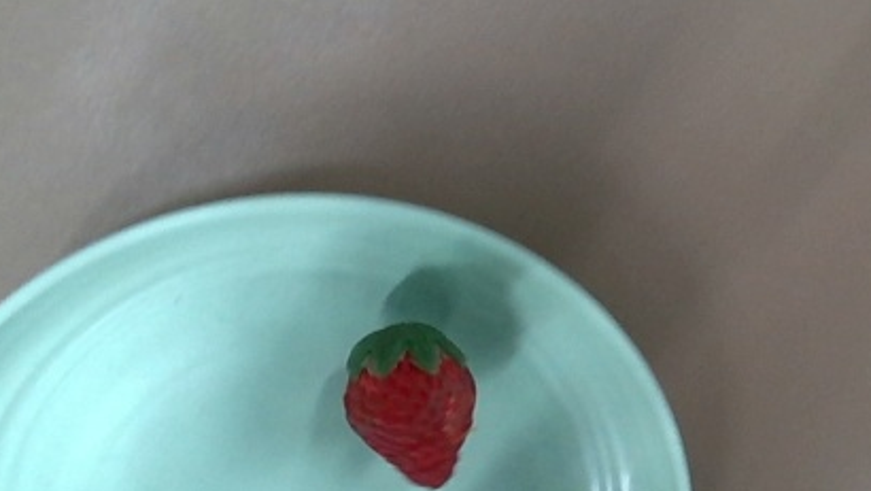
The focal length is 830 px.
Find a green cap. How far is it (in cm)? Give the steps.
Location: (408, 347)
Opposite edges: (350, 353), (456, 345)
Size in the image = sqrt((456 - 350)^2 + (353 - 345)^2) = 106 px
True size: about 2.5 cm
Depth = focal length * true size / size in the image = 830 * 2.5 / 106 = 19.6 cm
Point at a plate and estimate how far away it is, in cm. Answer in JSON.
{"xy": [49, 470], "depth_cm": 20.1}
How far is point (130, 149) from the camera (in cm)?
19.4
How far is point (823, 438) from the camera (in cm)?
25.2
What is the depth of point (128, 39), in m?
0.188
